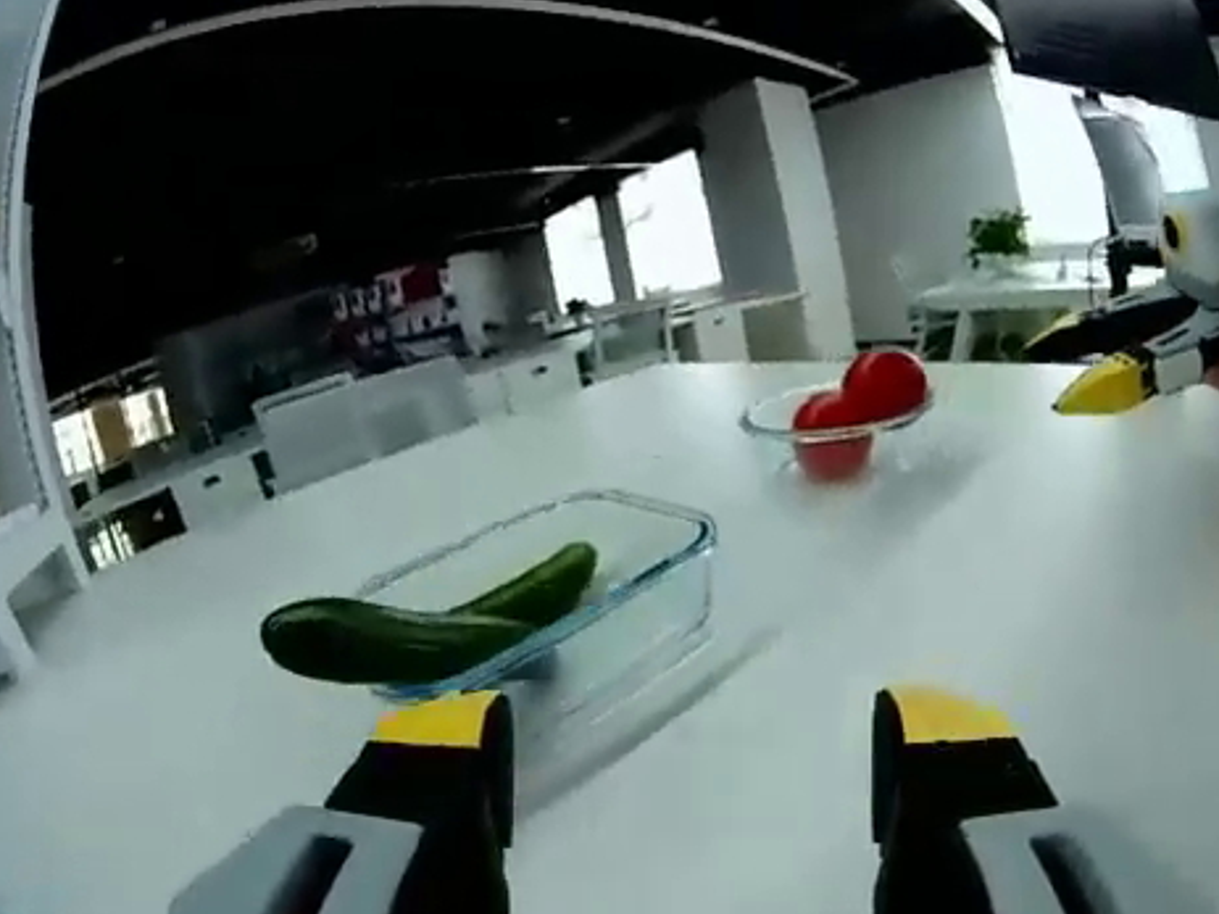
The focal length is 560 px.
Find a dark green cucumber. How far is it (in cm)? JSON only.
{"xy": [330, 638], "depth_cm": 15.2}
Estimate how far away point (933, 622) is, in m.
0.251
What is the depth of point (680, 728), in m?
0.221
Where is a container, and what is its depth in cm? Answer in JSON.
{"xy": [575, 680], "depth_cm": 26.3}
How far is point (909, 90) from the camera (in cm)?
386.3
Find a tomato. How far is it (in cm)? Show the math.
Location: (885, 383)
Edge pixels: (885, 351), (885, 417)
Size in pixels = 417 - 351 = 66 px
Physical size ≈ 5.0 cm
Depth = focal length · physical size / size in pixels = 560 · 5.0 / 66 = 42.4 cm
